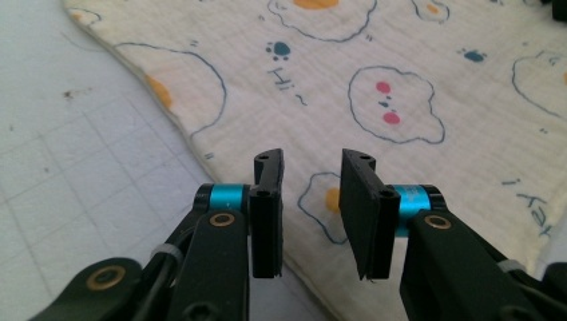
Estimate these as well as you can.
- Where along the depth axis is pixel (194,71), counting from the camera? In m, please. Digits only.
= 0.159
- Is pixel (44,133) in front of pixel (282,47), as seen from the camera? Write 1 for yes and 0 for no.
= 1
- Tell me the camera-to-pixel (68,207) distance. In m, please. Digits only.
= 0.113
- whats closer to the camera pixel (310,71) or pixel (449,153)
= pixel (449,153)
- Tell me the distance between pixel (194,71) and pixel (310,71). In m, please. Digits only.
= 0.065
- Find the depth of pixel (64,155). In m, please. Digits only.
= 0.125
